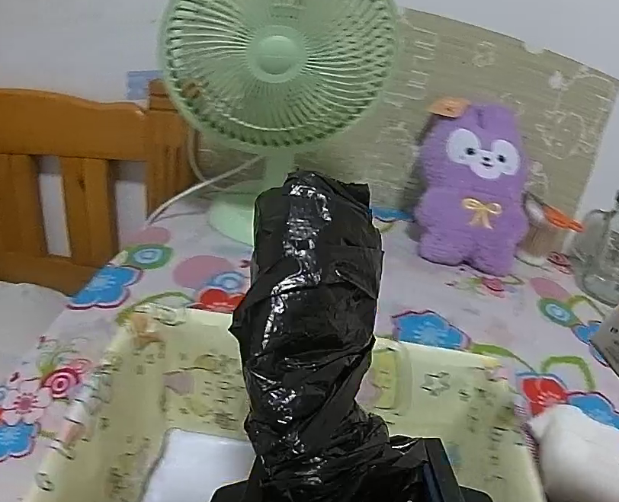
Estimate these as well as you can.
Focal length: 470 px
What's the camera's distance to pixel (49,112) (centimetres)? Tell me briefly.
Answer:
About 63.2cm.
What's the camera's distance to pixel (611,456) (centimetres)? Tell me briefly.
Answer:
About 26.3cm.
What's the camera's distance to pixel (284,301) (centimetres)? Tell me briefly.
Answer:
About 9.6cm.
